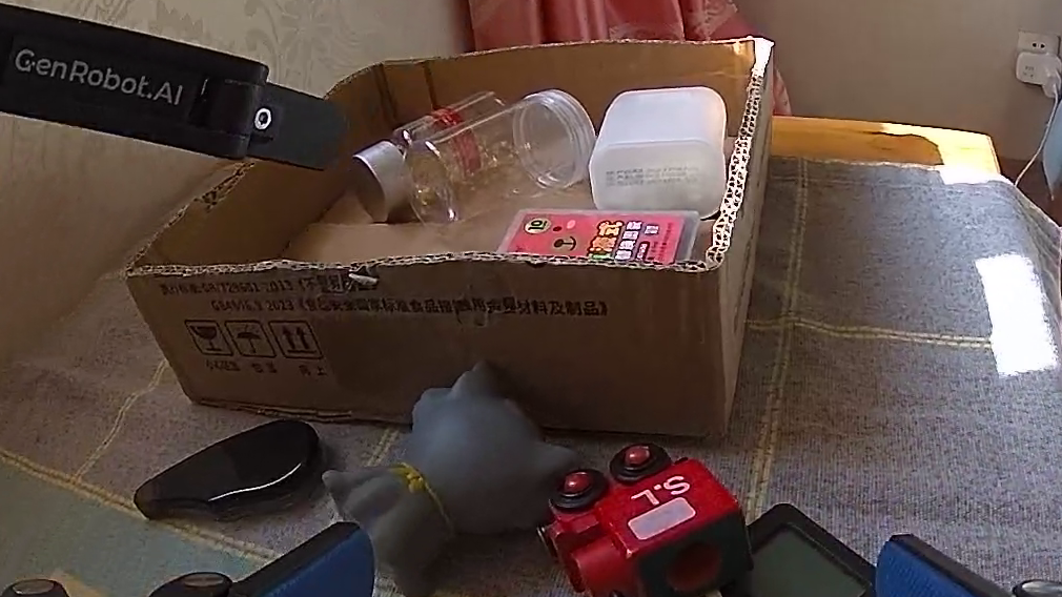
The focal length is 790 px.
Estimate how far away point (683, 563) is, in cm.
22.3
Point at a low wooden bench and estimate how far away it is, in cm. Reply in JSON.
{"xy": [886, 144], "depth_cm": 46.6}
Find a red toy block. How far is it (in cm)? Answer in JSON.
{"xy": [650, 522], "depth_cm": 22.0}
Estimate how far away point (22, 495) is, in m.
0.298
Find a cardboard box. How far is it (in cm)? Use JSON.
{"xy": [466, 328], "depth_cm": 26.8}
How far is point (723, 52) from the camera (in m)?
0.429
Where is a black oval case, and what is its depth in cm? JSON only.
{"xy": [235, 475], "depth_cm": 28.3}
